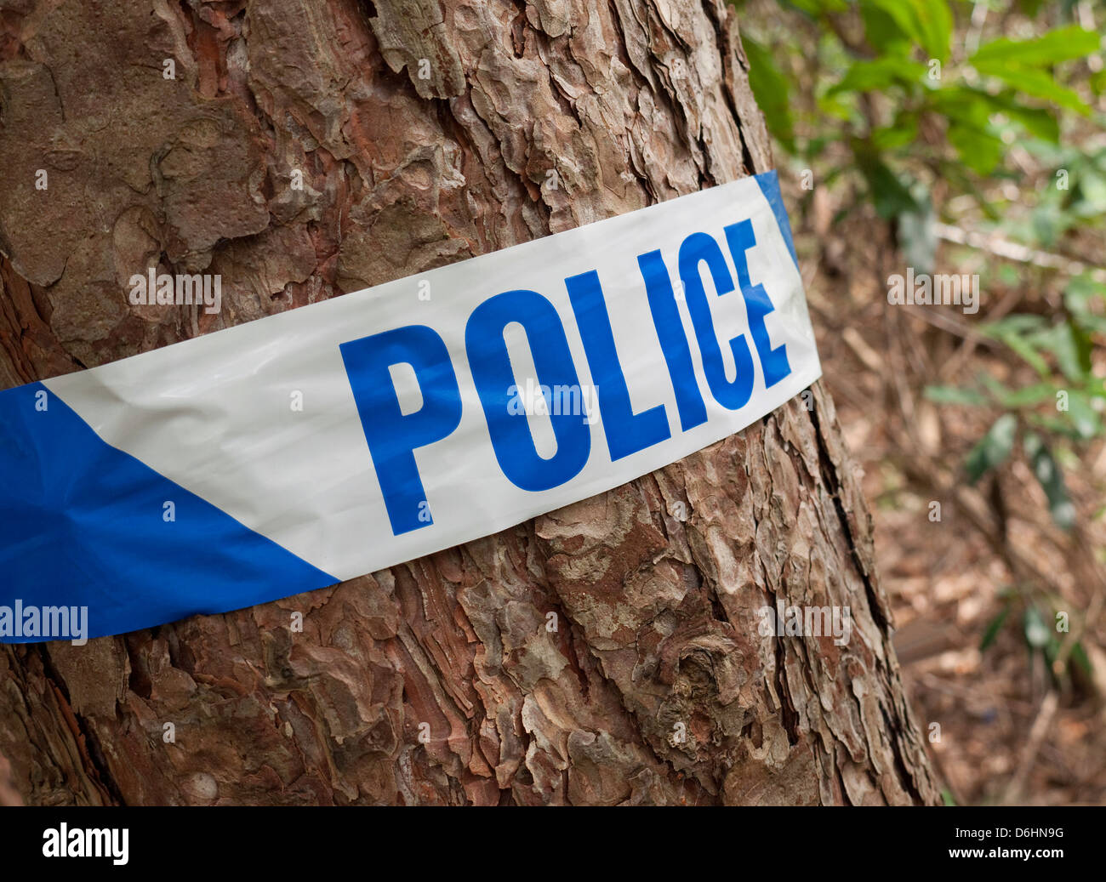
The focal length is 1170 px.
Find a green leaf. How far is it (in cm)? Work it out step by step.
Position in the image: (1039, 48)
Edge pixels: (969, 59), (1098, 40)
Apparent size = √((1098 − 969)² + (59 − 40)²) = 130 px
Physical size ≈ 8.0 cm
Distance from the camera = focal length × physical size ÷ apparent size = 1170 × 8.0 ÷ 130 = 72.0 cm
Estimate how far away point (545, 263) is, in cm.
47.7
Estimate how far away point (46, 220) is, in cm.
45.5
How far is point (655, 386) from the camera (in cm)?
49.2
